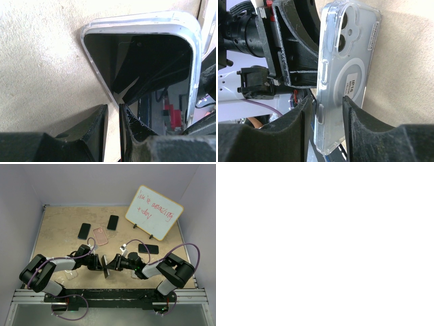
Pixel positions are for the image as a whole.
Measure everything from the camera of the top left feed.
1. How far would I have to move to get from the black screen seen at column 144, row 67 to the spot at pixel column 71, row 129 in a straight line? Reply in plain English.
Best guess: 6.0 centimeters.
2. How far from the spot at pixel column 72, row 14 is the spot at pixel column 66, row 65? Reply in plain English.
Somewhere around 3.5 centimeters.
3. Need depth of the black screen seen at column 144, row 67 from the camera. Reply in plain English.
It's about 9.8 centimeters away.
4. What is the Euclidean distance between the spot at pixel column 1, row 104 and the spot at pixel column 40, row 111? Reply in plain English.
About 2.4 centimeters, straight-line.
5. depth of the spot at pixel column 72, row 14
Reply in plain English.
About 9.7 centimeters from the camera.
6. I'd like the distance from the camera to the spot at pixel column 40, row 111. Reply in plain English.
It's about 10.8 centimeters away.
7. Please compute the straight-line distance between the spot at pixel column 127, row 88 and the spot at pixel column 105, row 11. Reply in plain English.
roughly 6.3 centimeters
